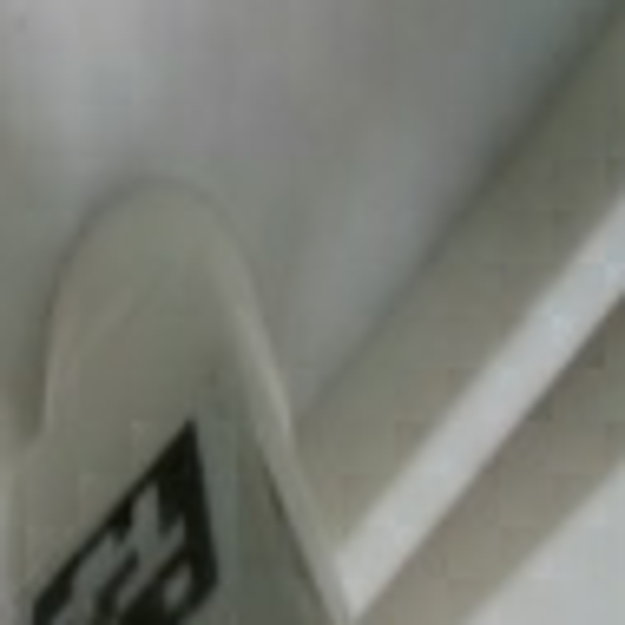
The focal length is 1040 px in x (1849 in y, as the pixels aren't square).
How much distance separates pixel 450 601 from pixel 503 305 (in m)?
0.025

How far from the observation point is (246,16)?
0.150 m

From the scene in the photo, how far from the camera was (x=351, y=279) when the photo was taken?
16.1cm

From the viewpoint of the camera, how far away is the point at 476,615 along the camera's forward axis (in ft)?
0.488

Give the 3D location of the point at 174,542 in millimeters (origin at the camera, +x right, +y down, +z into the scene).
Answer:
(-13, 12, 96)

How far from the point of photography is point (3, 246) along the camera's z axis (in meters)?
0.147

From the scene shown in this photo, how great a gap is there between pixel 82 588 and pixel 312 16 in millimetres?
68

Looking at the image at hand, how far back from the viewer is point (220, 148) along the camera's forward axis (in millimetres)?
152

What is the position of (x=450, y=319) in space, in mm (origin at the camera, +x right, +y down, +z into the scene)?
(20, 1, 154)

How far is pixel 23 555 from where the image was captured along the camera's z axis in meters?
0.111

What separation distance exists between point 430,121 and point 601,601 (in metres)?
0.046

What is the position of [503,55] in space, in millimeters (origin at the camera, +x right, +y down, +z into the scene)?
(28, -21, 160)

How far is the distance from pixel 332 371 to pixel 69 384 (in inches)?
1.84

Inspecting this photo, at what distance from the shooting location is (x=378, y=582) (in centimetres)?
14.2

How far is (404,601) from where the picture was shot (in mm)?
153

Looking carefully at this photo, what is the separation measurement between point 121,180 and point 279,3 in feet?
0.089

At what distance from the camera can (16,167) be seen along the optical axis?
14.5 centimetres

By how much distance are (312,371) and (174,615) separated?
74 mm
